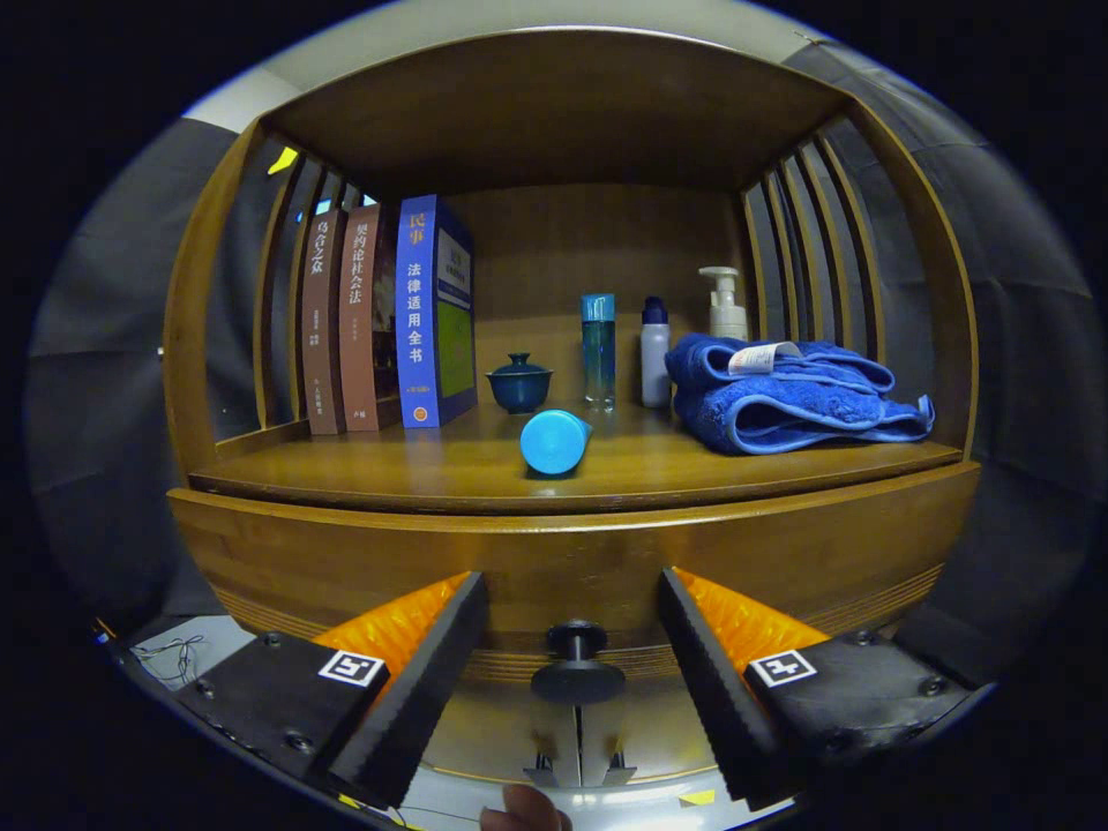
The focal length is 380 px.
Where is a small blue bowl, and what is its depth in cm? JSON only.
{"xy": [517, 382], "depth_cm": 37.2}
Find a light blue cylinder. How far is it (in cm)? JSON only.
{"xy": [553, 434], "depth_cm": 17.5}
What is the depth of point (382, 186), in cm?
34.9
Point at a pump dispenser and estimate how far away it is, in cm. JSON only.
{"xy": [728, 315], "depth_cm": 38.0}
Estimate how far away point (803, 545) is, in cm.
13.4
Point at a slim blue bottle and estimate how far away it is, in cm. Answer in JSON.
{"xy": [599, 371], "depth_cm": 39.8}
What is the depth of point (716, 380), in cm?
22.1
